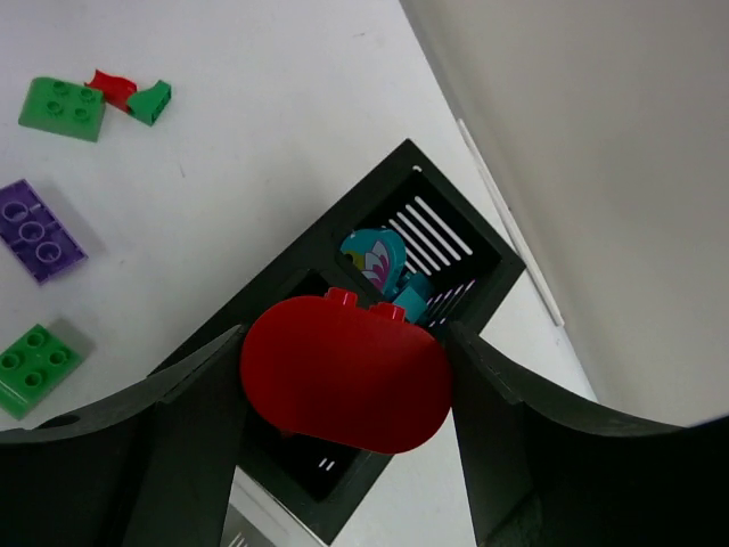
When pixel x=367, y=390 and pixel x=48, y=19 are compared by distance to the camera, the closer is pixel x=367, y=390.
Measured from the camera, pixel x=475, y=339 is 126 mm away.
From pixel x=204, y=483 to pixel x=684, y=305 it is 396 mm.
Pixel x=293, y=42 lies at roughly 409 mm from the camera.
